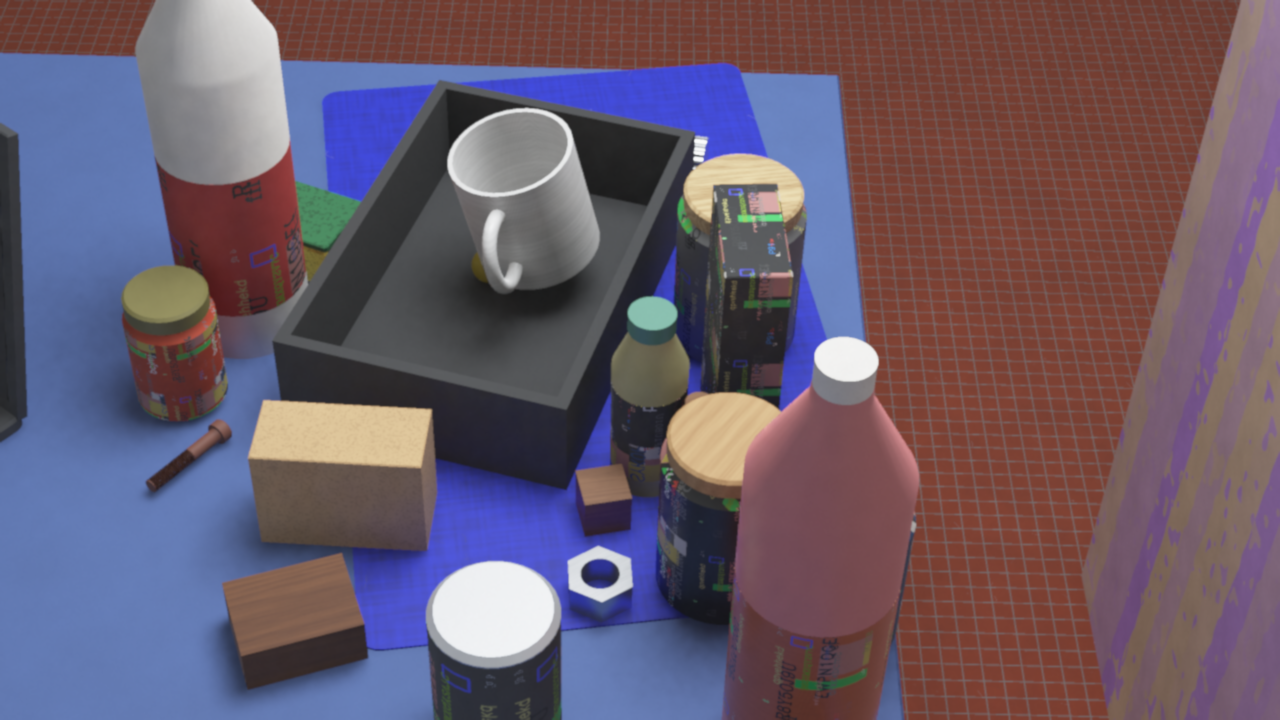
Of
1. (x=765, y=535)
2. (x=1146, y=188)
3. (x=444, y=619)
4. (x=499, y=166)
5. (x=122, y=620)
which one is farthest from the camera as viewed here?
(x=1146, y=188)

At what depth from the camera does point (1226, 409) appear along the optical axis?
1601mm

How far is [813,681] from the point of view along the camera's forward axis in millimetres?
1041

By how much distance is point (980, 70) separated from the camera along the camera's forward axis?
107.82 inches

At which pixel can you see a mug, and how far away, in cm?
[531, 218], 133.2 cm

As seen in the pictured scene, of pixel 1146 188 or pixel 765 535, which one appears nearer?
pixel 765 535

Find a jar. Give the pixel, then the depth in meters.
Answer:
(174,343), 1.274 meters

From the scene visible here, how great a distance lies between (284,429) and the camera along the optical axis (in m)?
1.22

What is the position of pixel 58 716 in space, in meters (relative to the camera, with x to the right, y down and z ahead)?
(-0.340, 0.208, 1.155)

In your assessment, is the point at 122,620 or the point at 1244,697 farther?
the point at 1244,697

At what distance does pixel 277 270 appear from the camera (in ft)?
4.38

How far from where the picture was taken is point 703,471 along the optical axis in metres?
1.13

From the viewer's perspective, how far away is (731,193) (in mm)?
1227

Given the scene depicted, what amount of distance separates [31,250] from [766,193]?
1.871 feet

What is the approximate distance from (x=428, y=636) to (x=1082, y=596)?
1149 millimetres

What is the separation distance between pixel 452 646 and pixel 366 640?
0.13 m

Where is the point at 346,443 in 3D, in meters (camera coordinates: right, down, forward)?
(-0.179, 0.051, 1.208)

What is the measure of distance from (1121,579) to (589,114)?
790 mm

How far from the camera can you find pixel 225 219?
4.221ft
